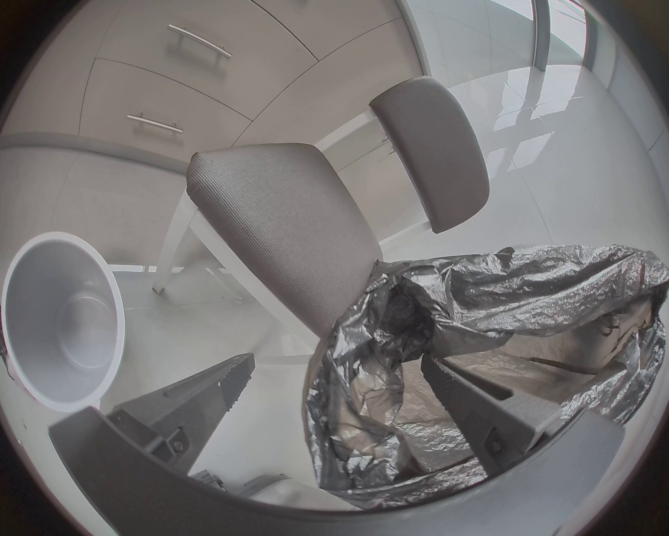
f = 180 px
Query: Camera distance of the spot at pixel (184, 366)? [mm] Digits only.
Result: 346
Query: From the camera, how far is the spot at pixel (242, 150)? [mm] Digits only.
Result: 167
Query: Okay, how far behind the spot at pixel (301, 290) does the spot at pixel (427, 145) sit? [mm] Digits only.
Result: 170
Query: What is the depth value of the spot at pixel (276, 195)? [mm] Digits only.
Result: 182
